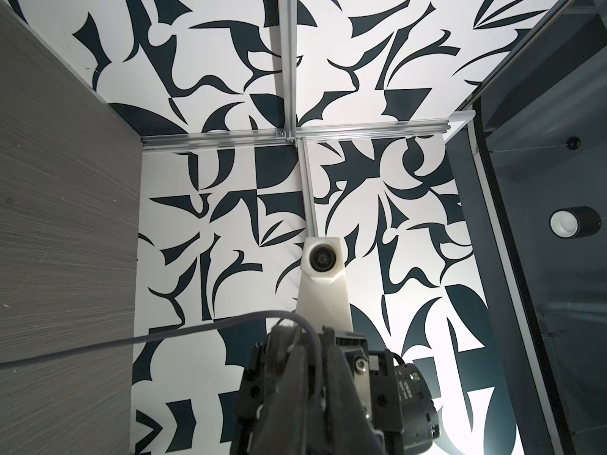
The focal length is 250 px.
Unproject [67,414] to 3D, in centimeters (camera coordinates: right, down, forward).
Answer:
(-37.4, 27.7, 42.6)

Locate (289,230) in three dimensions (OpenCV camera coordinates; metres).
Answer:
(-0.039, 0.007, 0.747)

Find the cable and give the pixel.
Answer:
[139, 338]

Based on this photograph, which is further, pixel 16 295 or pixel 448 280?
pixel 448 280

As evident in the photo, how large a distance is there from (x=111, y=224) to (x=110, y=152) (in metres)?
0.152

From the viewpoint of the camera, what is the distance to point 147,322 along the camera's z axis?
2.252ft

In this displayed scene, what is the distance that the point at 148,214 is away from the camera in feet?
2.429

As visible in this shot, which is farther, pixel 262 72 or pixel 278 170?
pixel 278 170

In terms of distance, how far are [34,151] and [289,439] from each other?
1.809 feet

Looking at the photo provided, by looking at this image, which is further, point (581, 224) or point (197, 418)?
point (581, 224)

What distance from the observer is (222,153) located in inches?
30.91

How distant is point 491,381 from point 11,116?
1.112 metres

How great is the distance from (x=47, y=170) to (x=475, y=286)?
3.266ft

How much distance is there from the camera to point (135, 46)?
1.610ft

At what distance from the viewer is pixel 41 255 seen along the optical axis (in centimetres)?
40.1

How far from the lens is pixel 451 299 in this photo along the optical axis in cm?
72.1

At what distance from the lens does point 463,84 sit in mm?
668

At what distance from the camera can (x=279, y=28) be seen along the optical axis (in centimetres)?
48.0
